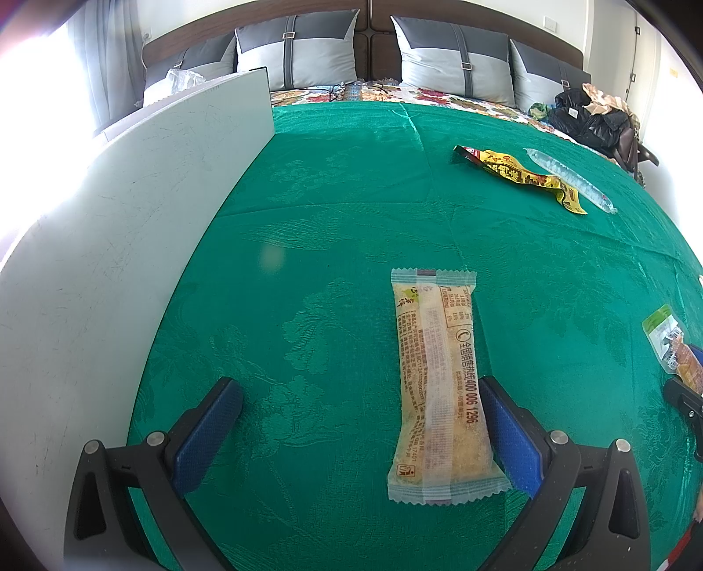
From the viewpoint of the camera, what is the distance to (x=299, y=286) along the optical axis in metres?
0.15

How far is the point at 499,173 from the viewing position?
218 millimetres

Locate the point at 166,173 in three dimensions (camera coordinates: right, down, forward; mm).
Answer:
(-115, -78, 122)

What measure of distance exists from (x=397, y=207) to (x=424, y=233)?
34mm

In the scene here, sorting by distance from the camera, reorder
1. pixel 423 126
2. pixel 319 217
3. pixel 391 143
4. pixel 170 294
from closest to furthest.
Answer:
1. pixel 170 294
2. pixel 319 217
3. pixel 391 143
4. pixel 423 126

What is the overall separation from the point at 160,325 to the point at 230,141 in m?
0.17

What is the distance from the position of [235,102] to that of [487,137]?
1.094ft

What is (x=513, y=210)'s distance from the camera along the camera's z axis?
0.19m

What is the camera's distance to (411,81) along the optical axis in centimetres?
85.6

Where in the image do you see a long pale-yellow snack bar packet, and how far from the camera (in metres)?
(440, 387), 0.095 metres

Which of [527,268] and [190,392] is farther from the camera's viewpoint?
[527,268]

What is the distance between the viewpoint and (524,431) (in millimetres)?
67

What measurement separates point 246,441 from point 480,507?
0.10 m

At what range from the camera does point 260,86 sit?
220mm

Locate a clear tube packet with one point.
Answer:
[571,178]

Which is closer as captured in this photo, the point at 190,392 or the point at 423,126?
the point at 190,392

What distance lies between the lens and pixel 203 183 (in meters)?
0.17

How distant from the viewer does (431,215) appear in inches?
7.20

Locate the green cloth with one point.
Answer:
(343, 211)

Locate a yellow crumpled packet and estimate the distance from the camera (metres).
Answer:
(523,176), 0.214 metres

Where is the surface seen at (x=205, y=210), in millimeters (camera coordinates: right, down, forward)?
(-114, -69, 175)

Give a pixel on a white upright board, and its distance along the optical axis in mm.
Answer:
[145,211], 111 mm
